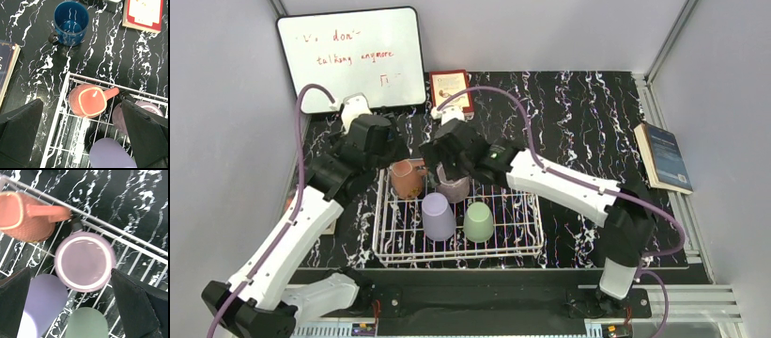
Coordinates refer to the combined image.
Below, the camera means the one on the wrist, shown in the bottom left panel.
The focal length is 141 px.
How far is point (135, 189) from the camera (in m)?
0.295
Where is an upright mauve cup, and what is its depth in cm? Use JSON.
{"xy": [85, 262], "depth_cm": 18.9}
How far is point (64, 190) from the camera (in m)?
0.318
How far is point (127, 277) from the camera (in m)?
0.111
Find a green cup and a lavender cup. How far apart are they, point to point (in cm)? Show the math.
Green cup: at (87, 323), depth ~ 22.3 cm
Lavender cup: at (46, 298), depth ~ 21.9 cm
Offset in the image plane ~ 7.6 cm
Depth offset = 22.3 - 21.9 = 0.4 cm
Total distance = sqrt(offset in the image plane**2 + depth offset**2) = sqrt(7.6**2 + 0.4**2) = 7.6 cm
